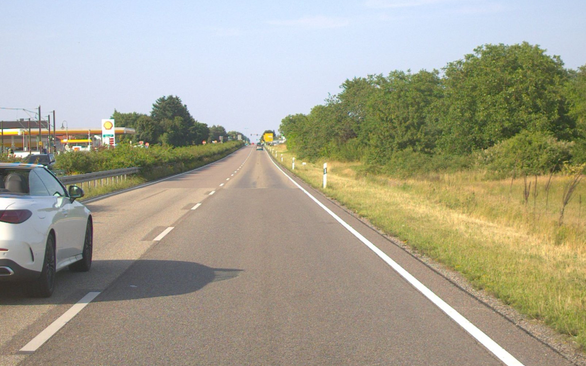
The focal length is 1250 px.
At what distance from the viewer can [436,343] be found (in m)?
10.0

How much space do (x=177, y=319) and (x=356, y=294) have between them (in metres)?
2.67

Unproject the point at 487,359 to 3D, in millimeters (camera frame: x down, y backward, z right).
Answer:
(1301, -9324, 1442)

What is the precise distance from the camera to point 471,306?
1247cm

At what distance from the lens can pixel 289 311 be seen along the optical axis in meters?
11.9

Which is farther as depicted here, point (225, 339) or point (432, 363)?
point (225, 339)

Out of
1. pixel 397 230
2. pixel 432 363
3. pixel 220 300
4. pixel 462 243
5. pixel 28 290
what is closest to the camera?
pixel 432 363

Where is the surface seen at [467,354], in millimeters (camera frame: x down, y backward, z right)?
(1288, -9529, 1317)

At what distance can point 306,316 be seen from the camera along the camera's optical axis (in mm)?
11358

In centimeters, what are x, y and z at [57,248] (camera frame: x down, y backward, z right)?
(66, -1268, -239)

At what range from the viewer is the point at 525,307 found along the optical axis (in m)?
12.3

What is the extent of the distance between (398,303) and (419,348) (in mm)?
2713

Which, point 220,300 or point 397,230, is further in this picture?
point 397,230

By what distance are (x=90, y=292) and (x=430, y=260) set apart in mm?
5877

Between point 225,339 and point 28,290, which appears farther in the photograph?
point 28,290

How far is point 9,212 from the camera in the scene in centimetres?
1125

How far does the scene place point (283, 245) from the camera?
20.0 m

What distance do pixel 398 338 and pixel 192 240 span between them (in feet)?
36.0

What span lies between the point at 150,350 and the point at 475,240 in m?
13.3

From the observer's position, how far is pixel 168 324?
10.9m

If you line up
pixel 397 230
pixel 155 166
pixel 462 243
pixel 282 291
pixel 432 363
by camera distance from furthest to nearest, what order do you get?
pixel 155 166
pixel 397 230
pixel 462 243
pixel 282 291
pixel 432 363

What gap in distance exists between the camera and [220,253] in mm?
18409

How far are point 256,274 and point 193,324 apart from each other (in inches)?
172
